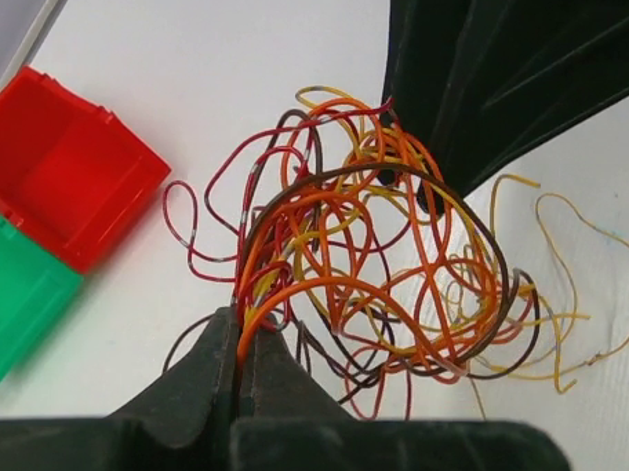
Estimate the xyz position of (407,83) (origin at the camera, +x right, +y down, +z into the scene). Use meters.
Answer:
(0.030, -0.050, 0.183)

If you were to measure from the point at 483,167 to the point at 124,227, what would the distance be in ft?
1.187

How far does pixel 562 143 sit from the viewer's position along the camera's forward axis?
1.348 ft

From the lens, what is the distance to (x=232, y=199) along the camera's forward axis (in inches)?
18.40

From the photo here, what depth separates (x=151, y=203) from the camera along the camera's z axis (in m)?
0.488

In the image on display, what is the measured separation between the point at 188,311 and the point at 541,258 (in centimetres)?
26.6

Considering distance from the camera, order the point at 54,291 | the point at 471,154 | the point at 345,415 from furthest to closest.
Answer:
the point at 54,291, the point at 471,154, the point at 345,415

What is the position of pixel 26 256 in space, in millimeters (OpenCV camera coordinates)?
(-275, 20, 494)

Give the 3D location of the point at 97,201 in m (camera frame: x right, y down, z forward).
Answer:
(-0.206, -0.032, 0.498)

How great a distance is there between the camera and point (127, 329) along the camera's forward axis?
438 millimetres

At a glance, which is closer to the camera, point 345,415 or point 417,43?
point 345,415

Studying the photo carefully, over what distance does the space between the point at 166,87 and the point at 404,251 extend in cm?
30.6

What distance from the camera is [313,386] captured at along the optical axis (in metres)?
0.090

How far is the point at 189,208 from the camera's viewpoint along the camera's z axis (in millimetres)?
474

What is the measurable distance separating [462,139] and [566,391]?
0.786 ft

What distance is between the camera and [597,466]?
12.59 inches

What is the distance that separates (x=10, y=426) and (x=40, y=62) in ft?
2.290

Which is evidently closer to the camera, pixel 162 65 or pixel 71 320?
pixel 71 320

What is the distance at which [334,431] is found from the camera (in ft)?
0.107

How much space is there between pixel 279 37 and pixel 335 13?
0.058 meters

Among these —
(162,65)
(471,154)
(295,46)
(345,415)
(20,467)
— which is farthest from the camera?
(162,65)

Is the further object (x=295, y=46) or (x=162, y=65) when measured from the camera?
(x=162, y=65)

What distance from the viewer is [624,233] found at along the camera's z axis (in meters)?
0.373
